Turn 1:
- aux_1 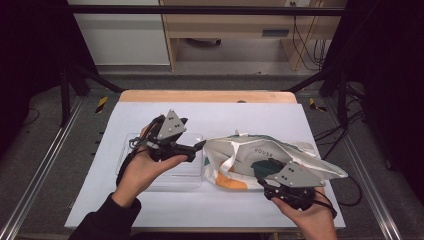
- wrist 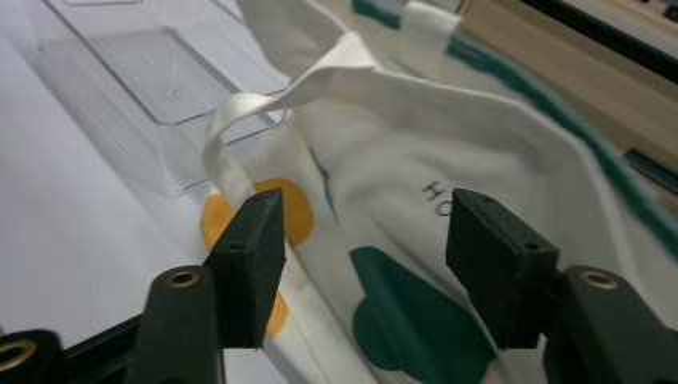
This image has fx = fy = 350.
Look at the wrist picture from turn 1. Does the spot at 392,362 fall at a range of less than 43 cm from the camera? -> Yes.
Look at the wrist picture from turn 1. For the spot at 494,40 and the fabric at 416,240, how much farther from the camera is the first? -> Something like 120.1 cm.
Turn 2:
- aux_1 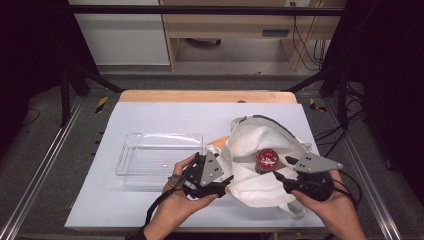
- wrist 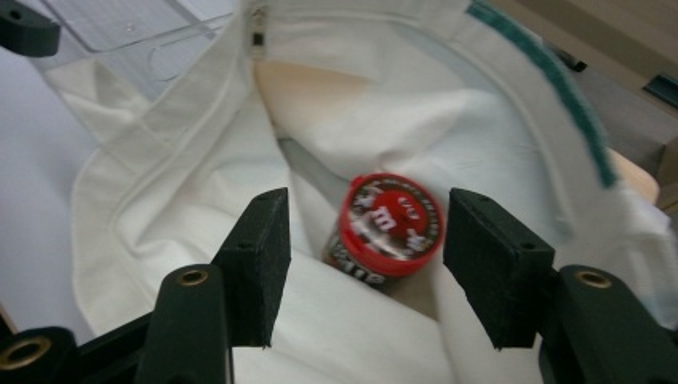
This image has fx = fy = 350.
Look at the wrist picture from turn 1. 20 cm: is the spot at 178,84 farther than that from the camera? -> Yes.
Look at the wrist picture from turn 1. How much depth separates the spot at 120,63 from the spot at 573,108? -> The spot at 573,108 is 90.6 cm farther back.
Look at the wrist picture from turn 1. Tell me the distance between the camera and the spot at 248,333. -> Maybe 7.4 cm.
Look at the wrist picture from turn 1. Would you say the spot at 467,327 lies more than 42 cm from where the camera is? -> No.
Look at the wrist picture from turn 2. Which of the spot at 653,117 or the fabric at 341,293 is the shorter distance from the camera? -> The nearer one is the fabric at 341,293.
